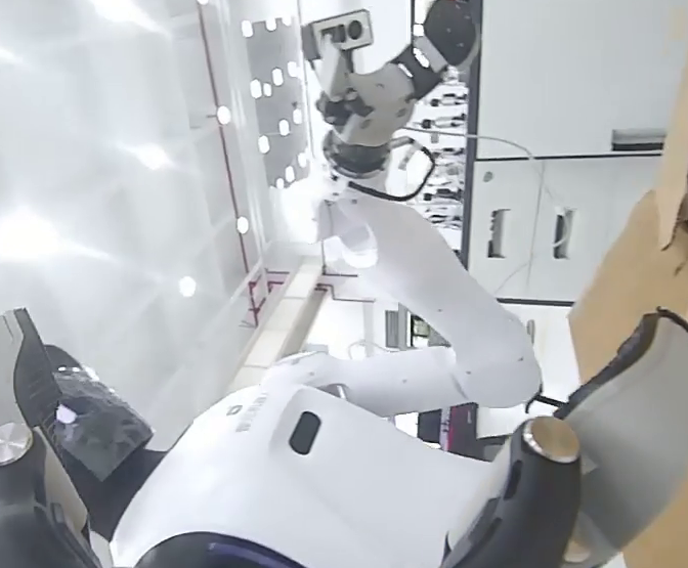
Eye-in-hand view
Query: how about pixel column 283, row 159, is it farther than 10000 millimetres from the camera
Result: no
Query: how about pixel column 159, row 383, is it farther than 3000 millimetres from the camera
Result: yes
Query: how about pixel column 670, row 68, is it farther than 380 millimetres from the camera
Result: yes
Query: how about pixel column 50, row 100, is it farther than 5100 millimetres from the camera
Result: no
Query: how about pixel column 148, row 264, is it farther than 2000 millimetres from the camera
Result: yes
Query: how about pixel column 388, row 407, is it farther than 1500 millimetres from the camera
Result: no
